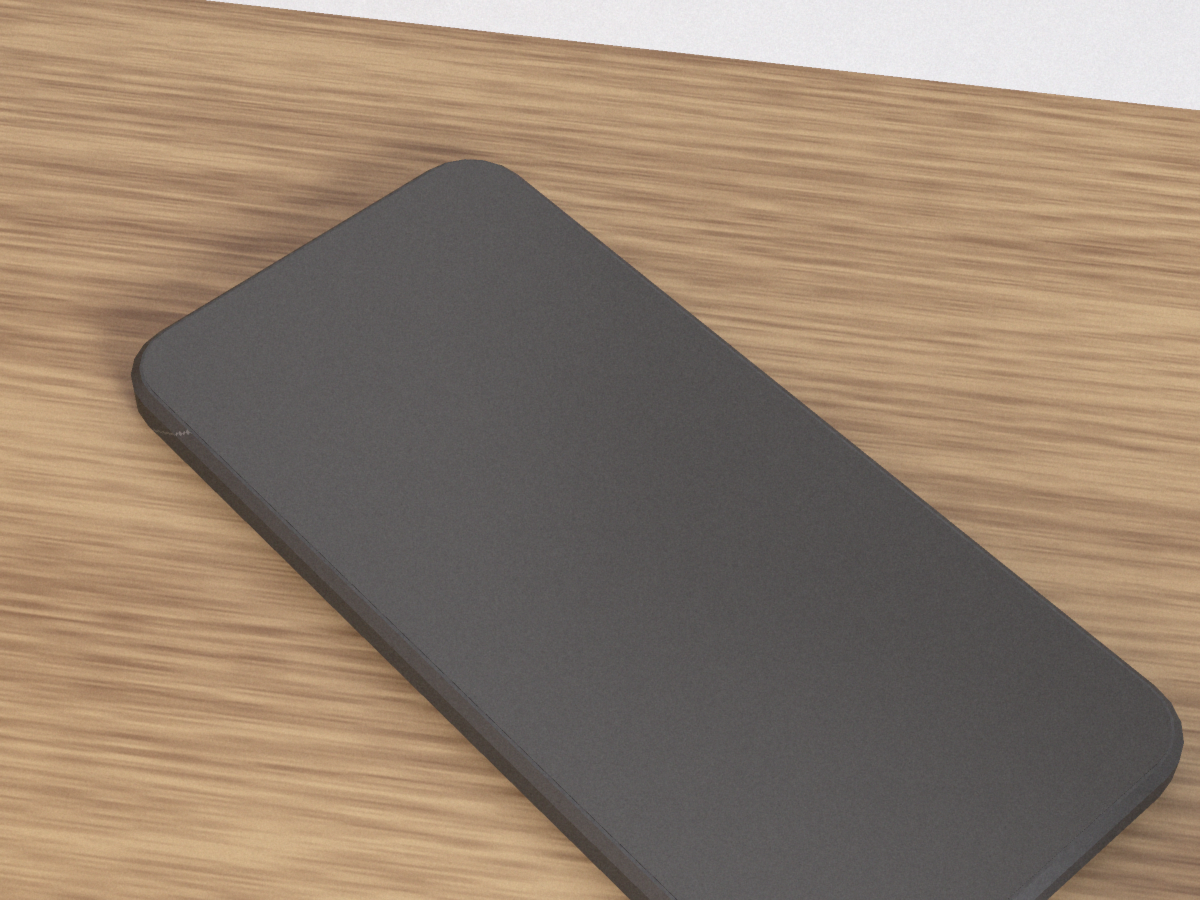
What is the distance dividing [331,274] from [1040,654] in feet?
0.417

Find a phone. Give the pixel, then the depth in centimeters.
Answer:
[649, 567], 33.8 centimeters

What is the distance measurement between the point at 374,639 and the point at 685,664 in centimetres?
4.5

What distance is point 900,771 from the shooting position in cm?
31.7

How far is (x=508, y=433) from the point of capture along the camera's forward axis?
1.159 feet

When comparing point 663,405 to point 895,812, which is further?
point 663,405

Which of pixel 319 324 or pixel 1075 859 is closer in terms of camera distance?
pixel 1075 859

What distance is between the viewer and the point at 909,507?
34.6 centimetres

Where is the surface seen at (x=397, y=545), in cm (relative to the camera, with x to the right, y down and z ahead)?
(-2.9, 1.4, 33.9)

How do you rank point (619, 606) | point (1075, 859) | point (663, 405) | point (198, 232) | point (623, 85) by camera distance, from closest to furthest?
1. point (1075, 859)
2. point (619, 606)
3. point (663, 405)
4. point (198, 232)
5. point (623, 85)

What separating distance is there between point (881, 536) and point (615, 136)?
0.101 meters

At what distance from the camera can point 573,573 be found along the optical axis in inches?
13.27

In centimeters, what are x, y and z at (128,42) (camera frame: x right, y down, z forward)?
(-8.5, -7.3, 41.9)

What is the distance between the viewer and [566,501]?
34.5cm

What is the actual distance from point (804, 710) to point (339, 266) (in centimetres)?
10.9

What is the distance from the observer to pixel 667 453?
1.153 feet

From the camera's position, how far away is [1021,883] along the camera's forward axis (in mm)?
307

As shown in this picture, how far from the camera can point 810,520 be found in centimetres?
34.4
